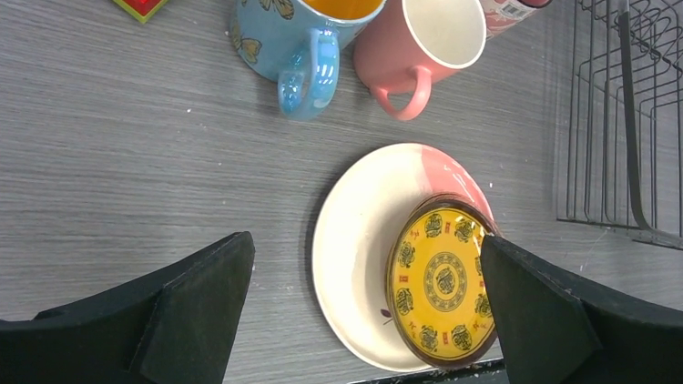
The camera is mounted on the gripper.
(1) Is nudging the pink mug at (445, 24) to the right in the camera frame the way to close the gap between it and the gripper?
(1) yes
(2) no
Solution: 2
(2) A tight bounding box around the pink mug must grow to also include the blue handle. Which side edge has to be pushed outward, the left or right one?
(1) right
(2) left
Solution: 2
